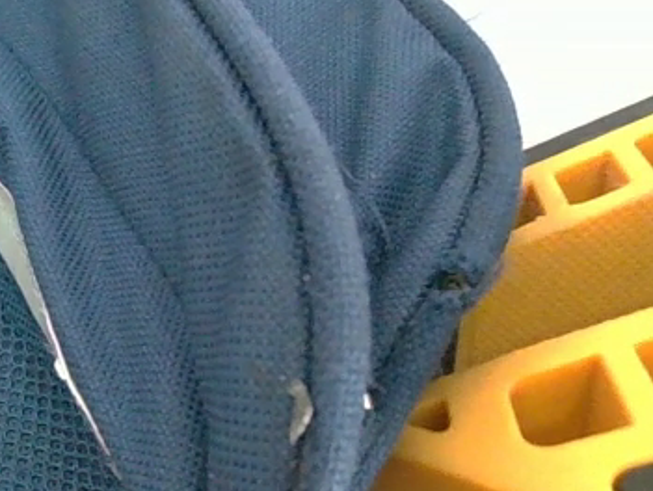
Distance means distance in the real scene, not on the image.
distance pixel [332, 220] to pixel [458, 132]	0.03 meters.
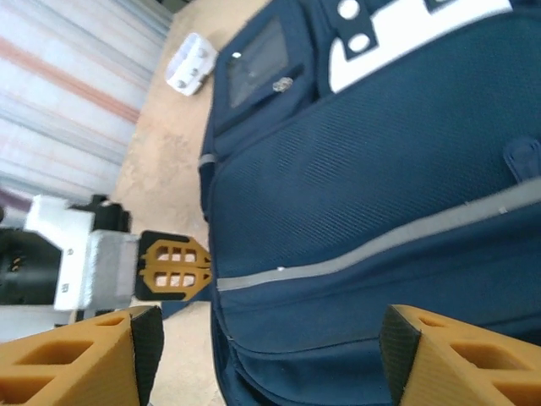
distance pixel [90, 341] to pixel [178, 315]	0.35 meters.
